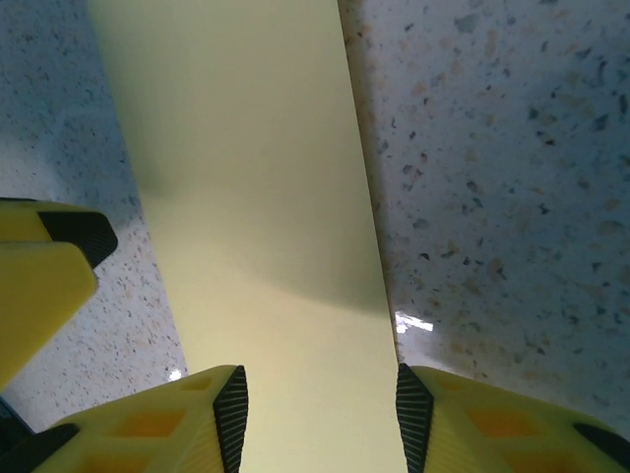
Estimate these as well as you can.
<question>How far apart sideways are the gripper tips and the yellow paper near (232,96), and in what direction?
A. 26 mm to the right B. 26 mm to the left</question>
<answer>B. 26 mm to the left</answer>
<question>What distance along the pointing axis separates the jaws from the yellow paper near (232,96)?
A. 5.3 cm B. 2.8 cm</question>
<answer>A. 5.3 cm</answer>
